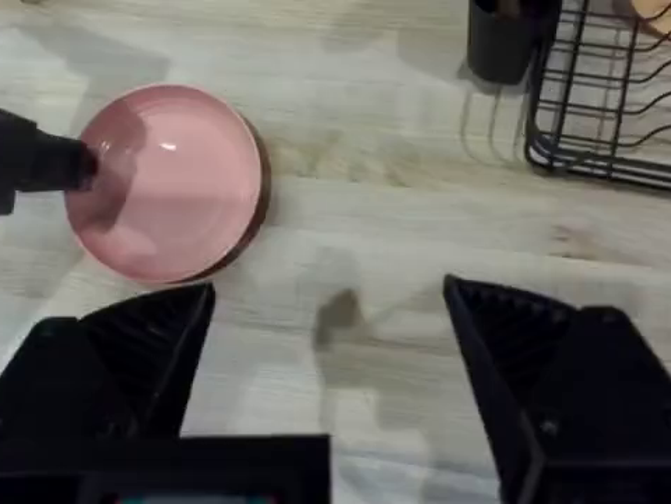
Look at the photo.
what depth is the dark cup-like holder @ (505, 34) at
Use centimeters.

Roughly 34 centimetres from the viewpoint.

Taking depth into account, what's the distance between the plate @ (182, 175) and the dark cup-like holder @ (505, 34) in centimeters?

~29 centimetres

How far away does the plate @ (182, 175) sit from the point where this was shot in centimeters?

The depth is 46 centimetres.

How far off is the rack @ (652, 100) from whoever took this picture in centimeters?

Somewhere near 43 centimetres.

